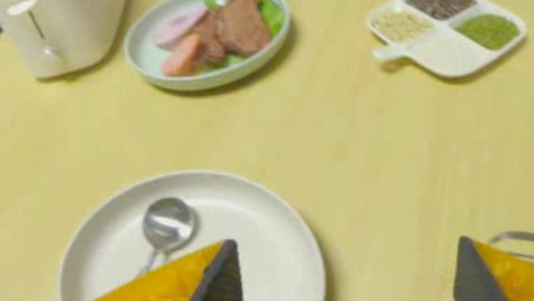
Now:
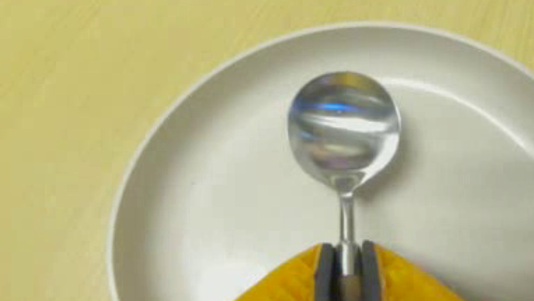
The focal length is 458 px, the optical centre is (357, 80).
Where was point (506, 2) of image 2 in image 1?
[288, 149]
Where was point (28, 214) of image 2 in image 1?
[9, 287]
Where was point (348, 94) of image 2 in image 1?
[173, 214]
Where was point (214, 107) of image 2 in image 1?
[109, 223]
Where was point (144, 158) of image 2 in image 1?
[73, 250]
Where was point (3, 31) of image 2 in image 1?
out of view
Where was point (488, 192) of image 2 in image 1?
[256, 265]
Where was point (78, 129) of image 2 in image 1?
[37, 238]
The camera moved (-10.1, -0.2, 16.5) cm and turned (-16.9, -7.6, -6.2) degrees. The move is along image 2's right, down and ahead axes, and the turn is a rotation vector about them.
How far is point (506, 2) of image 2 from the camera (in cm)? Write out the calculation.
Same point in image 1: (288, 149)
Lens distortion: too large to triangulate
Estimated depth ≈ 26.9 cm
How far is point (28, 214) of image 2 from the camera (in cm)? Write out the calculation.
Same point in image 1: (9, 287)
Lens distortion: too large to triangulate
Estimated depth ≈ 20.2 cm
